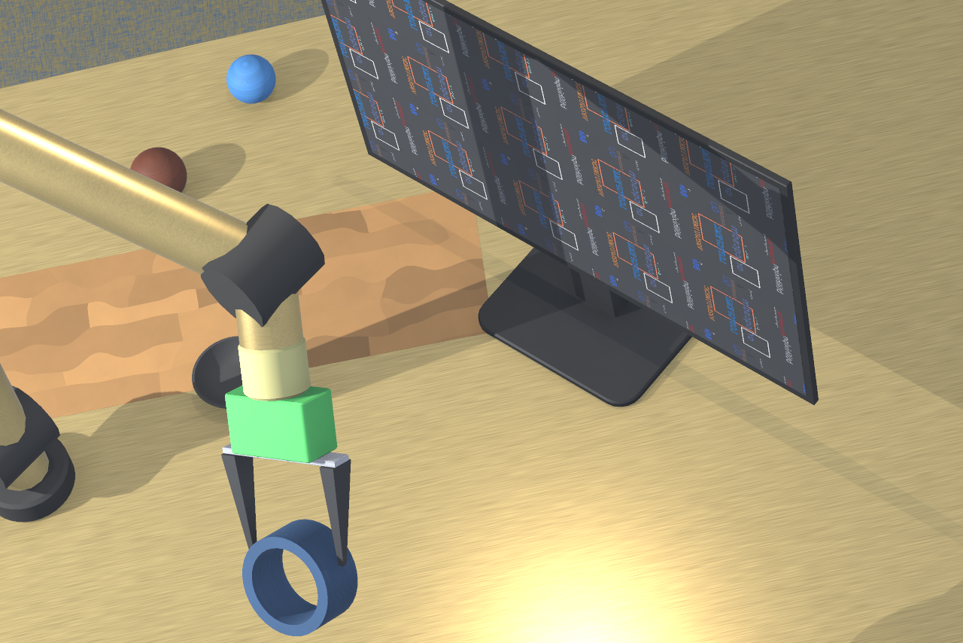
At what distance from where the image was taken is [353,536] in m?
3.291

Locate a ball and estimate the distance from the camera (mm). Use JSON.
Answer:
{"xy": [250, 78], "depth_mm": 3607}

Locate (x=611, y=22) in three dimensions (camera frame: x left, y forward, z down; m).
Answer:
(-0.154, 3.637, -0.354)

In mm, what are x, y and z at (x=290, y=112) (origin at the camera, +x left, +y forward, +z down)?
(226, 3636, -247)

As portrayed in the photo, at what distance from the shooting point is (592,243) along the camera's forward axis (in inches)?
128.20

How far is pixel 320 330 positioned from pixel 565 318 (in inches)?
11.01

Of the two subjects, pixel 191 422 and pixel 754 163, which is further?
pixel 191 422

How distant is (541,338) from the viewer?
11.104 feet

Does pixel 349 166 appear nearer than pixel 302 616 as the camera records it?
No

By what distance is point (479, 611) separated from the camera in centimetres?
321.5

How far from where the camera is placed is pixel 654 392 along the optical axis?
3334mm

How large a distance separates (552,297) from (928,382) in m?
0.428

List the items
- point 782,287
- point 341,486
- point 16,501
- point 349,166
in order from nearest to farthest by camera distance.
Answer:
point 341,486 → point 782,287 → point 16,501 → point 349,166

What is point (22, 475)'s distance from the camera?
3327 mm

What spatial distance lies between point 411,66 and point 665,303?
0.365 metres

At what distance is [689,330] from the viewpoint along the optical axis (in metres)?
3.257

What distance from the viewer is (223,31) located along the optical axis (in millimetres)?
4956

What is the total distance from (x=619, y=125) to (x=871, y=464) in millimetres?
495
